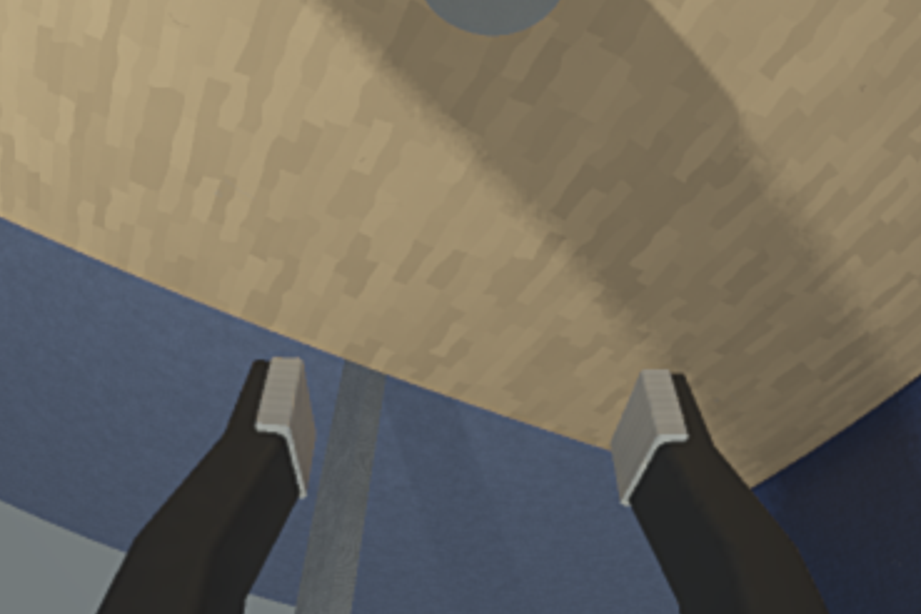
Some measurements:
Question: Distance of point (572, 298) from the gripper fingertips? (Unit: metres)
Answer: 0.237 metres.

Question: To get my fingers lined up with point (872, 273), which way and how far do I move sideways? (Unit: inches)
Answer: Right 10.1 inches.

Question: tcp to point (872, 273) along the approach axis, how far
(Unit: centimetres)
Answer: 16.7 centimetres.

